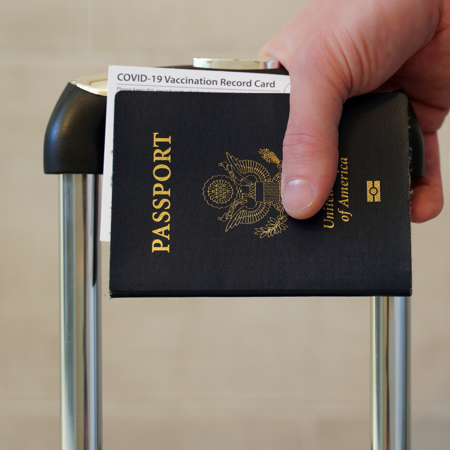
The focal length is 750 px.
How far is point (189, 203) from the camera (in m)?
0.31
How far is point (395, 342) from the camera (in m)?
0.34
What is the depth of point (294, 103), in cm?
31.6
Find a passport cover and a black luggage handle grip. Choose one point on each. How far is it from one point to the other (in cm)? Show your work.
Passport cover: pixel (240, 208), depth ≈ 31.1 cm
Black luggage handle grip: pixel (92, 117), depth ≈ 31.4 cm
Difference in the image plane ≈ 7.3 cm
Depth difference = 31.4 - 31.1 = 0.3 cm
Total distance = sqrt(difference in the image plane^2 + depth difference^2) = sqrt(7.3^2 + 0.3^2) = 7.3 cm
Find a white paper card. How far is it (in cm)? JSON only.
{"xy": [172, 84], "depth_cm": 32.5}
